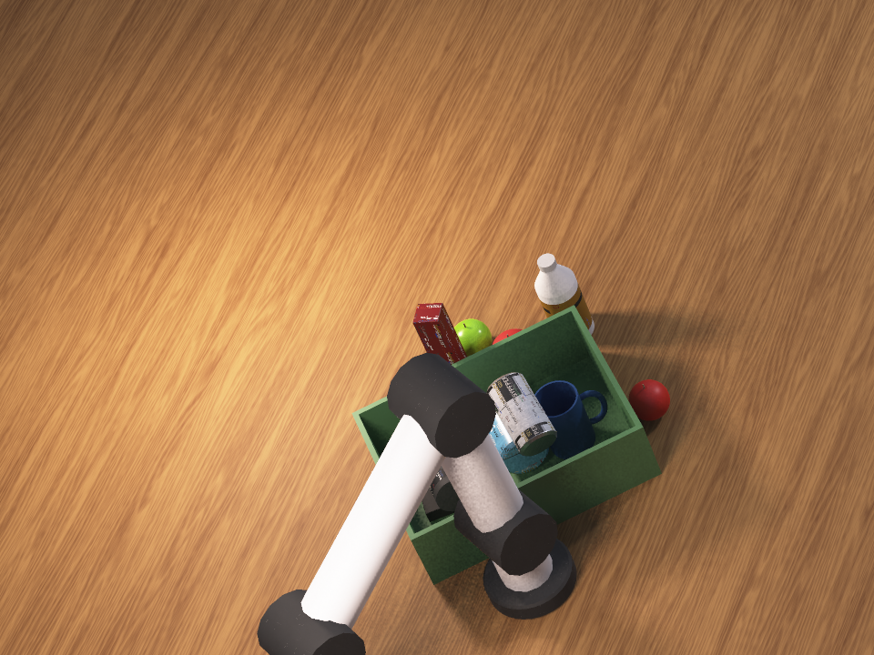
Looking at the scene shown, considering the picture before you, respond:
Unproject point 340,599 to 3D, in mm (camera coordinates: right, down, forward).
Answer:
(-139, 388, 4314)

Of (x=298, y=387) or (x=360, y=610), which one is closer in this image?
(x=360, y=610)

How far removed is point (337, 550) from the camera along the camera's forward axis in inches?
170.43

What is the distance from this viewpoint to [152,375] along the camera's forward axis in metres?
5.239

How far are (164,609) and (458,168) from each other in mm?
992

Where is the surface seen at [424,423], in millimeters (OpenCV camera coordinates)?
(-18, 137, 4312)

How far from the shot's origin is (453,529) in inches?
184.29

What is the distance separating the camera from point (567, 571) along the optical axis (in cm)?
464.2

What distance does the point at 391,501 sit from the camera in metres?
4.318

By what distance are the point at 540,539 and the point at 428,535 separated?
0.204 m

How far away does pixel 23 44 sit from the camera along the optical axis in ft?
19.499

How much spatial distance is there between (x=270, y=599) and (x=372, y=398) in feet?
1.363

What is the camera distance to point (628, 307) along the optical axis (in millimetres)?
5006

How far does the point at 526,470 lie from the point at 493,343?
248 mm

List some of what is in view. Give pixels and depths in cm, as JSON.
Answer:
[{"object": "can", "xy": [522, 414], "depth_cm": 470.8}]

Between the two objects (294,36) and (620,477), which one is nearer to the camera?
(620,477)

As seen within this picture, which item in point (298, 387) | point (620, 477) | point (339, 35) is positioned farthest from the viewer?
point (339, 35)

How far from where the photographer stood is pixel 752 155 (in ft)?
16.892
